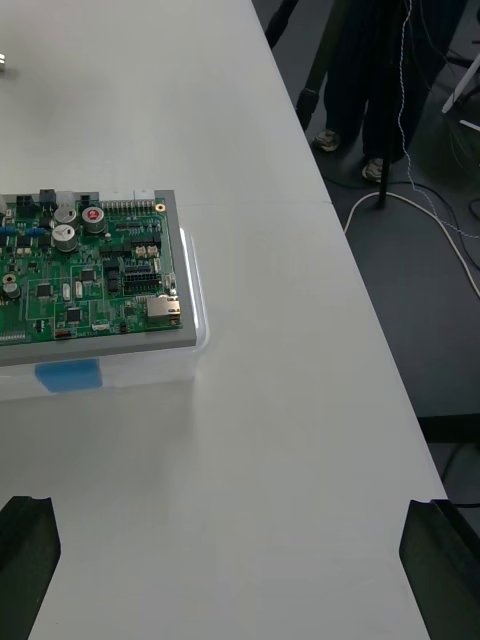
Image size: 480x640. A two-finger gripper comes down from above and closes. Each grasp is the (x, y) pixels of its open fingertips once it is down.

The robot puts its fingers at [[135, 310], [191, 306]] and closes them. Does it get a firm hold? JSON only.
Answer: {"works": true}

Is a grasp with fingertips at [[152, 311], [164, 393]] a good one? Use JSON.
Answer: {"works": false, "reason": "finger_hits_object"}

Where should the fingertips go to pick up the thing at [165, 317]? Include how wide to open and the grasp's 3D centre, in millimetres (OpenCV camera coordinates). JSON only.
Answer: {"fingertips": [[161, 286], [167, 334]], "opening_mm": 42, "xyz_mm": [-56, -9, 313]}

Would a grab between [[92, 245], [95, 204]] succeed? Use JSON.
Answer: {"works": true}

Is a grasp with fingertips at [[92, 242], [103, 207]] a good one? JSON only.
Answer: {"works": true}

